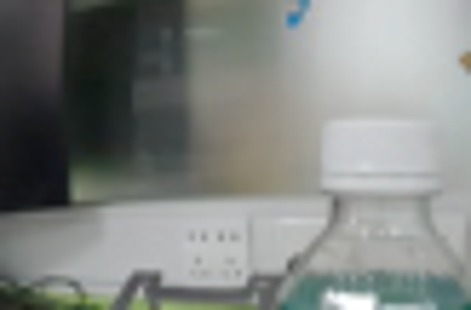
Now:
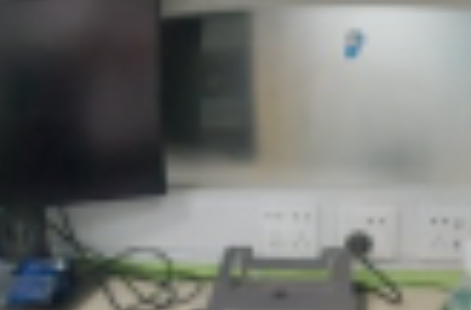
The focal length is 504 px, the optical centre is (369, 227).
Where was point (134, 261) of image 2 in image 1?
[49, 292]
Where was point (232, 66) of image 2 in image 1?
[155, 49]
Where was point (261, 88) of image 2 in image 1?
[186, 74]
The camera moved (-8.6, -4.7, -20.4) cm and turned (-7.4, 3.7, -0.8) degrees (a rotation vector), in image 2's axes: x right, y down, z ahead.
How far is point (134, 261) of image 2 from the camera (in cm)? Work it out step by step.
Same point in image 1: (49, 292)
Lens distortion: too large to triangulate
Estimated depth ≈ 75.7 cm
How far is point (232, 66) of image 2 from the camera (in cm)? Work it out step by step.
Same point in image 1: (155, 49)
Lens distortion: too large to triangulate
Estimated depth ≈ 69.2 cm
